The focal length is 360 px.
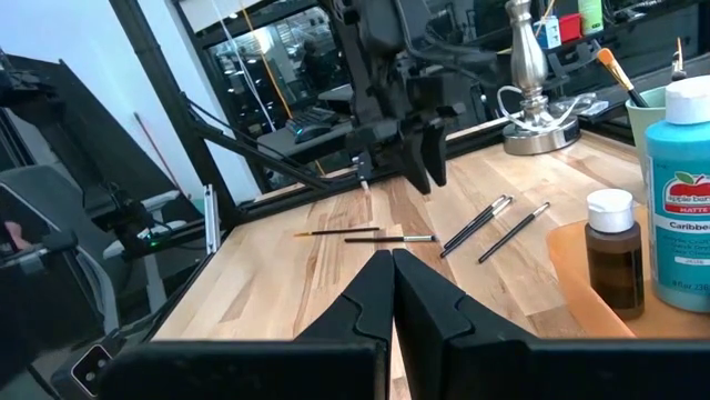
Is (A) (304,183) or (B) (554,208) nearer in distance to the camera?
(B) (554,208)

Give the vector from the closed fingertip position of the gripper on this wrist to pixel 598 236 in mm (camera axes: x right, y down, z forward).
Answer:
(156, 7, 144)

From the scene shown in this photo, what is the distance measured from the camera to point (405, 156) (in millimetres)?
414

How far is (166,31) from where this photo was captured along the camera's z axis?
10.073ft

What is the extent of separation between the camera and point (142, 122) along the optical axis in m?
3.196

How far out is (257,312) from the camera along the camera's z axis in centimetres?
45.0

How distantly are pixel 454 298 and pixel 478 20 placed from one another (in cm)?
394.4

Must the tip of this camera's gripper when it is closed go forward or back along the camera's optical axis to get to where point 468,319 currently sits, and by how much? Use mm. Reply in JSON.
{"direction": "back", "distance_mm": 45}

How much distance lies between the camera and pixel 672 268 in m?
0.254

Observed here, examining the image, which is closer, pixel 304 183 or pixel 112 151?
pixel 304 183

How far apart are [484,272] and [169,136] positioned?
352.0 cm

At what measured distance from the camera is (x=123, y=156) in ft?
8.495

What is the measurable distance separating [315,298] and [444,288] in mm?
384

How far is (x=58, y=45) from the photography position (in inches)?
114.64

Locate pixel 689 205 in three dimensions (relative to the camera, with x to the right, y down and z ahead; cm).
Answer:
(20.8, 0.3, 22.7)

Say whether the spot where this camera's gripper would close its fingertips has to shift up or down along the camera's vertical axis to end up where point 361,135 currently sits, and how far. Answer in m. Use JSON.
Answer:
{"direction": "up", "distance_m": 0.086}

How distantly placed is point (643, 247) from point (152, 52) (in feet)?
2.563

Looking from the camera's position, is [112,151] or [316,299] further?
[112,151]

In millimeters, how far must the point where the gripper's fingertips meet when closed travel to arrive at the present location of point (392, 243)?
396

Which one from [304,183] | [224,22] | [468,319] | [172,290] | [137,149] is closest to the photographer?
[468,319]

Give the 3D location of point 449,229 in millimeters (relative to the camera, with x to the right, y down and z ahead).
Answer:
(118, 40, 488)

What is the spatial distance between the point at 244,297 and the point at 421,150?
313 mm

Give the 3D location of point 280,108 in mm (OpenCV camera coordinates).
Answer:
(-816, -905, 3555)

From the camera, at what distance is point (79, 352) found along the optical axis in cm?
38.8

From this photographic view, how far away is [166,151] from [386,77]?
11.304ft

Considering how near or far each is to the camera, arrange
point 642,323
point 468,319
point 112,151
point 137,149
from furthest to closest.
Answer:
point 137,149 → point 112,151 → point 642,323 → point 468,319

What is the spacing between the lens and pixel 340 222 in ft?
2.071
